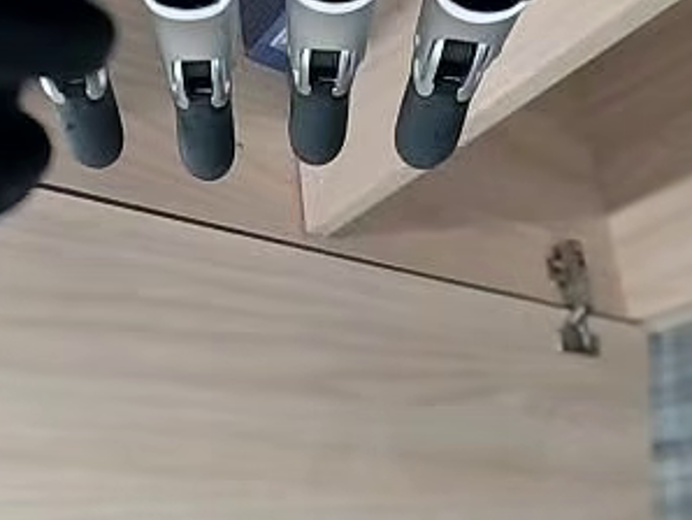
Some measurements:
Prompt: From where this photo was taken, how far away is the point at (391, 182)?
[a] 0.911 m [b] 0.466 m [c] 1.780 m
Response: [b]

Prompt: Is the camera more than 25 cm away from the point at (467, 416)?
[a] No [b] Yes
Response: [b]

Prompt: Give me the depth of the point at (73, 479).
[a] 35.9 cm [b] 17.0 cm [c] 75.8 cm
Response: [a]

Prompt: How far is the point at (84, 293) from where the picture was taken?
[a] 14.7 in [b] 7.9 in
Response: [a]

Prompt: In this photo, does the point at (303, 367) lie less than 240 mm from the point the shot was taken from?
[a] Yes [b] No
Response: [b]

